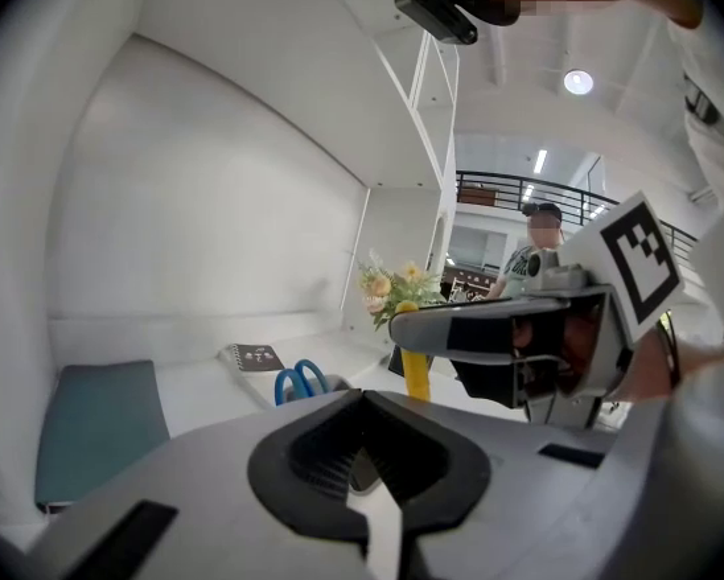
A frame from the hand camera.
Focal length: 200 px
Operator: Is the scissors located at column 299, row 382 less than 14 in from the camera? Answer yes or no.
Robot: yes
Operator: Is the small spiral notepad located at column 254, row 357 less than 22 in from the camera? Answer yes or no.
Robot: yes
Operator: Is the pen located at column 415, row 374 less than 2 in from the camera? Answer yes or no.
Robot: no
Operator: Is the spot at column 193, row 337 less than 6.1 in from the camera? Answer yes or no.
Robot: no
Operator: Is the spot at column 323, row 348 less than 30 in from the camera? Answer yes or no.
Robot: yes
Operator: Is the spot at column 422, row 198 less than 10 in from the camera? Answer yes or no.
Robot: no
